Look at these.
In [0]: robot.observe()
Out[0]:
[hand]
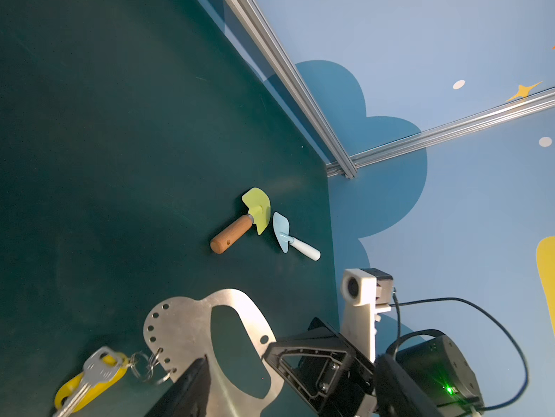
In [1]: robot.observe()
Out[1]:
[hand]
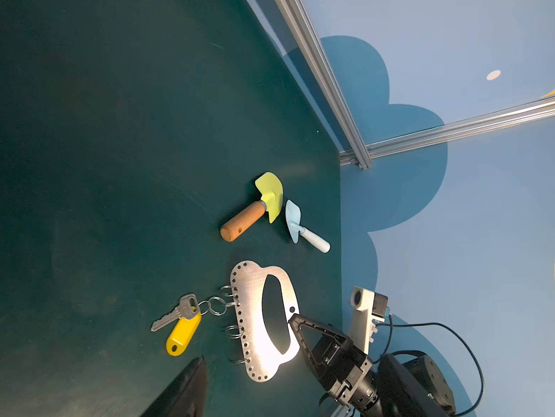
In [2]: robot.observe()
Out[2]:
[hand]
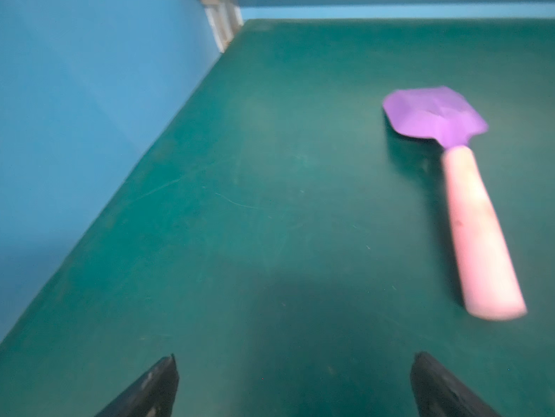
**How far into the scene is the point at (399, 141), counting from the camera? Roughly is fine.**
The camera is 20 cm from the point at (399, 141).

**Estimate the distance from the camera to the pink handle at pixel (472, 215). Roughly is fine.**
The pink handle at pixel (472, 215) sits about 13 cm away.

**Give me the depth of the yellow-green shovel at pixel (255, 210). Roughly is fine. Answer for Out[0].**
It's about 41 cm away.

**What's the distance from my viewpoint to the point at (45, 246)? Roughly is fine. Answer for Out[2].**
It's roughly 23 cm from the lens.

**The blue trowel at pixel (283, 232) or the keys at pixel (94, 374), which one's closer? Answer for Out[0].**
Going with the keys.

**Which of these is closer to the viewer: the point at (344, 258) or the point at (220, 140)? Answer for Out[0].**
The point at (220, 140), it seems.

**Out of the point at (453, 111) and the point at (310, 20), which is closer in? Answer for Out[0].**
I'd say the point at (310, 20).

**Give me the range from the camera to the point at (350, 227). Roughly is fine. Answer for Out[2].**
The camera is 17 cm from the point at (350, 227).

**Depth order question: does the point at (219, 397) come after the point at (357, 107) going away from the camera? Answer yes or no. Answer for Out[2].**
No

